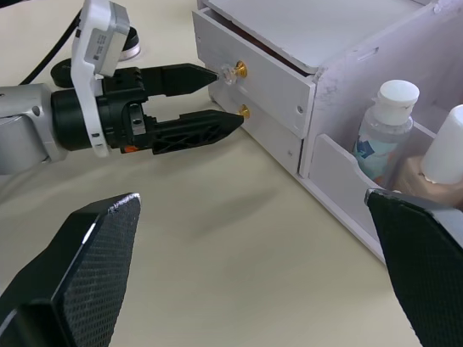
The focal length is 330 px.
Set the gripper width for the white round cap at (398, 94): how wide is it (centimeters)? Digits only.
2.2
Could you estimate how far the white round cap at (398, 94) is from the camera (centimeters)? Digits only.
20.6
